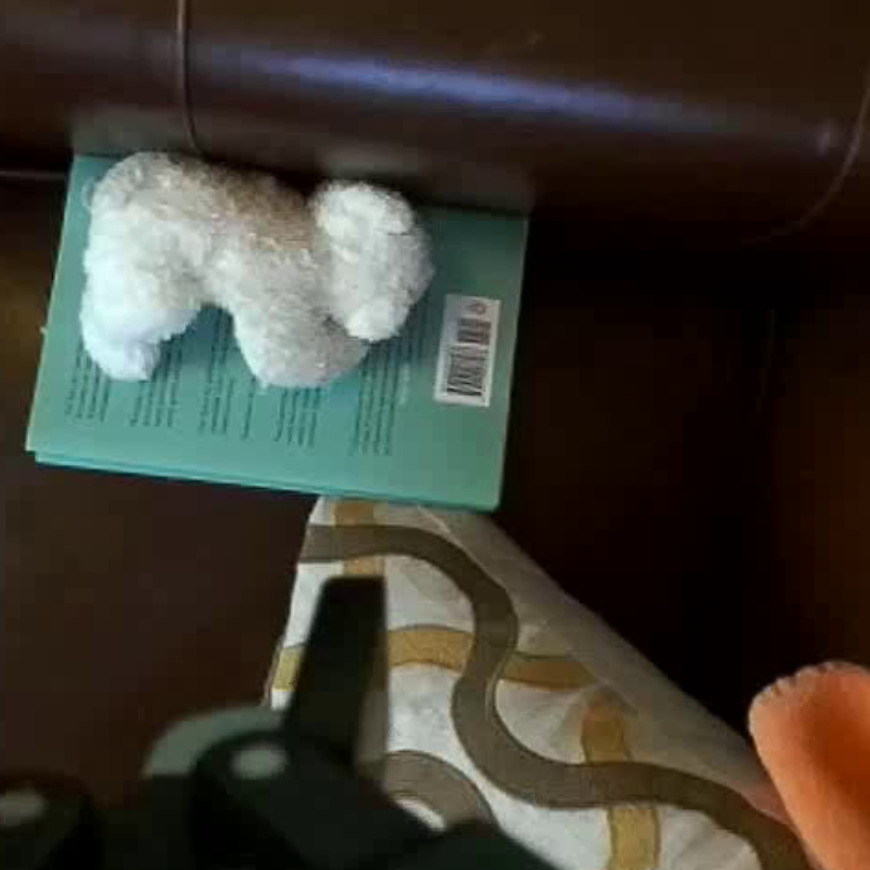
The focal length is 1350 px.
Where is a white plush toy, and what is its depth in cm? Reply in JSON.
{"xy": [317, 271], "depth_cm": 65.9}
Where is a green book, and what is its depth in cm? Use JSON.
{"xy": [381, 436], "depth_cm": 70.0}
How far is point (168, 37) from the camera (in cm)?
53.6
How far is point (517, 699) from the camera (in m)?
0.60
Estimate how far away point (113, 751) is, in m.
0.74
